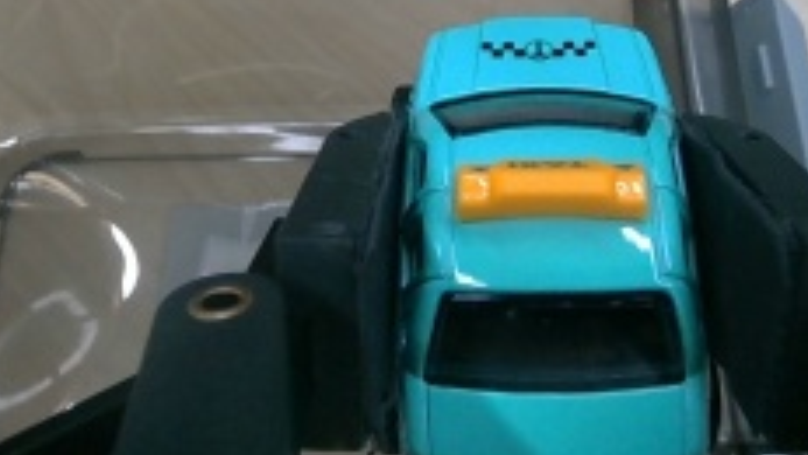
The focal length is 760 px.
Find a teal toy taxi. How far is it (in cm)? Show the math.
Pixel: (554, 351)
Endpoints: (404, 259), (690, 259)
Size in pixels = 690 - 404 = 286 px
Actual size ≈ 3.1 cm
Distance = focal length * actual size / size in pixels = 760 * 3.1 / 286 = 8.2 cm
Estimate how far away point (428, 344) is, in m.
0.08
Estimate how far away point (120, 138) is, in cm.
26.5
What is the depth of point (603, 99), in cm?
9.4
